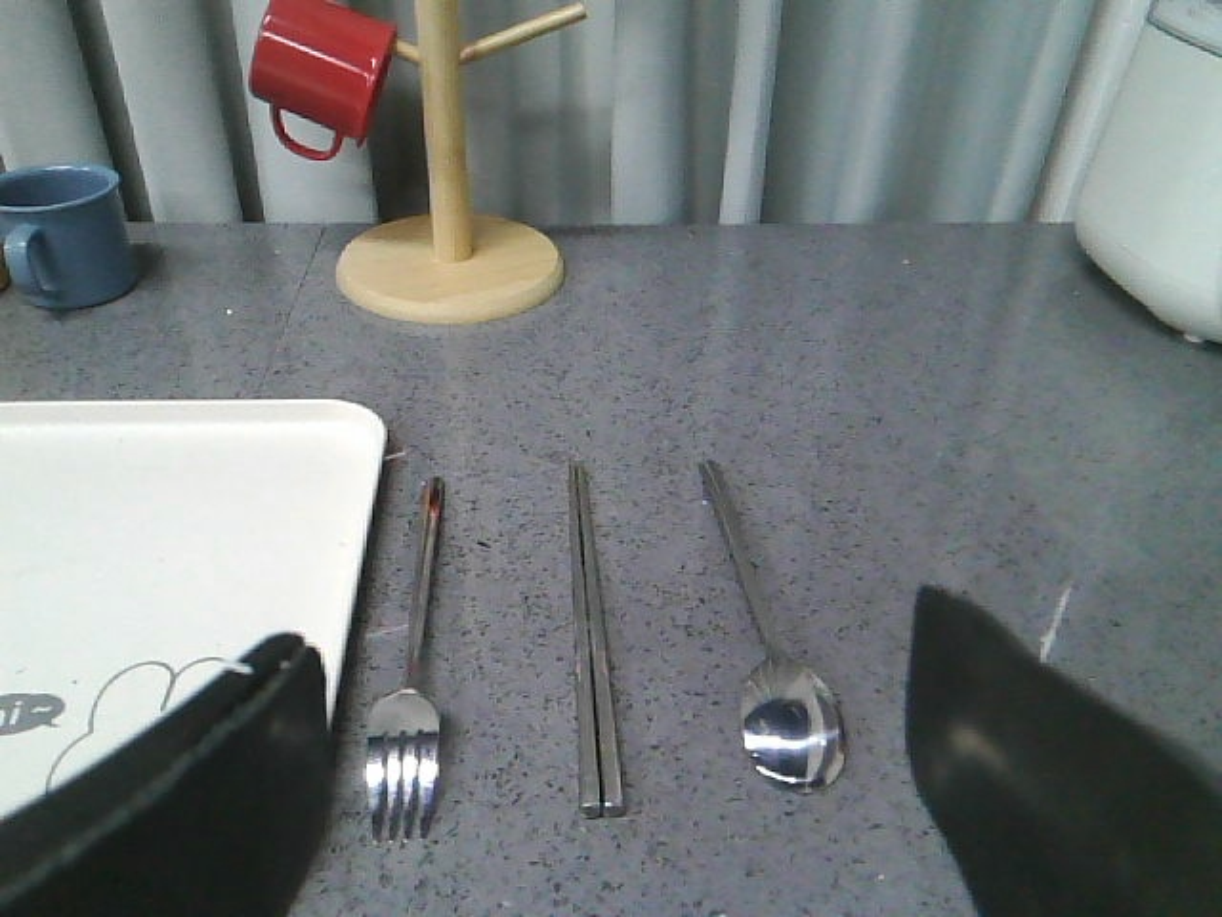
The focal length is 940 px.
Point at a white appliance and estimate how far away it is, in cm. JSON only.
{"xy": [1148, 220], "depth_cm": 58.0}
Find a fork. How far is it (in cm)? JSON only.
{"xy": [405, 725], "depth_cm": 32.5}
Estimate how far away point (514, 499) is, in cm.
44.4
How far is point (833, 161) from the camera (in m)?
0.729
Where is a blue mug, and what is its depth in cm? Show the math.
Position in the image: (69, 258)
Edge pixels: (53, 167), (78, 306)
Apparent size = sqrt((78 - 53)^2 + (306 - 167)^2) = 141 px
Actual size: about 8.9 cm
Depth = focal length * actual size / apparent size = 940 * 8.9 / 141 = 59.3 cm
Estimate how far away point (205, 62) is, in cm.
64.5
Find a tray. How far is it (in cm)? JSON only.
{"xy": [176, 533], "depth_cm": 41.2}
